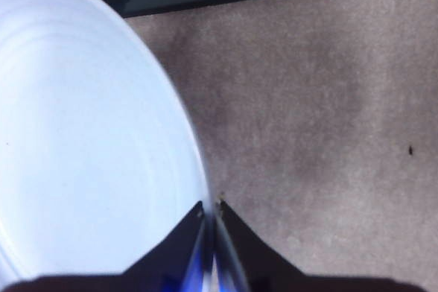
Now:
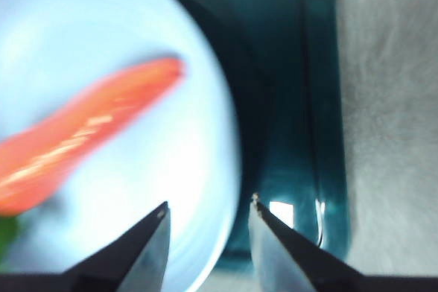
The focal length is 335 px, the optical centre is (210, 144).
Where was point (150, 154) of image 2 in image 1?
out of view
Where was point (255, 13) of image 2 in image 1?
out of view
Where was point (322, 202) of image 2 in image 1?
out of view
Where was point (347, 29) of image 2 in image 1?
out of view
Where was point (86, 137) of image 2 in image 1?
out of view
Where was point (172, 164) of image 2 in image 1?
out of view
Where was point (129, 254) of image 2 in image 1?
on the gripper
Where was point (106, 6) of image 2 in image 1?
out of view
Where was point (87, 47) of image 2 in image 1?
out of view
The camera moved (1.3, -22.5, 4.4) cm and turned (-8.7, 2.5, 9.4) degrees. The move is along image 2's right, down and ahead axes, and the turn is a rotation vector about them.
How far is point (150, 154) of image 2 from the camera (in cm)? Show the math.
Match in image 1: out of view, so can't triangulate
Estimated depth: about 19.2 cm
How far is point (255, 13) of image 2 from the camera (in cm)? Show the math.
Match in image 1: out of view, so can't triangulate
Estimated depth: about 16.0 cm
